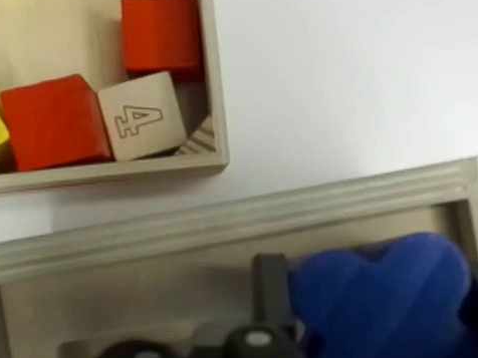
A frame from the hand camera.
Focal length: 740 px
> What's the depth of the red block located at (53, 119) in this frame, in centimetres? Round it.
Roughly 25 cm from the viewpoint.
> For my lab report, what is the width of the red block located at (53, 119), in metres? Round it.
I'd put it at 0.03 m.
